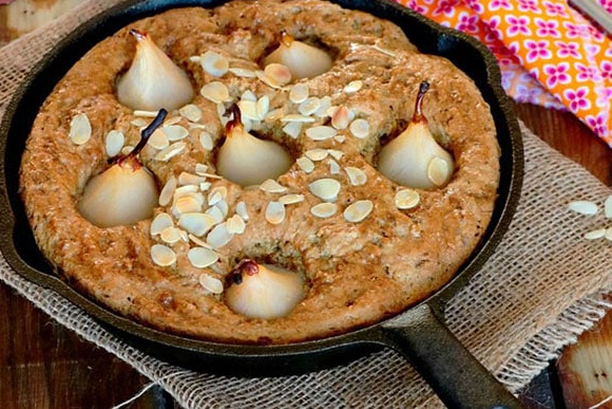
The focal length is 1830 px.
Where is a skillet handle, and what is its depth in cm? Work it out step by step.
Position in the image: (445, 361)
Endpoints: (395, 318), (522, 408)
Size in pixels = sqrt((522 - 395)^2 + (408 - 318)^2) = 156 px
Actual size: about 6.1 cm
Depth = focal length * actual size / size in pixels = 1830 * 6.1 / 156 = 71.6 cm
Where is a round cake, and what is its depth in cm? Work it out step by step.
Position in the image: (261, 171)
Endpoints: (20, 175), (497, 163)
Size in pixels = sqrt((497 - 20)^2 + (175 - 163)^2) = 477 px
Actual size: about 20.6 cm
Depth = focal length * actual size / size in pixels = 1830 * 20.6 / 477 = 79.0 cm
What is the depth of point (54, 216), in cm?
77.1
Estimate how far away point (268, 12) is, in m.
0.853
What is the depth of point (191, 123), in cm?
80.3
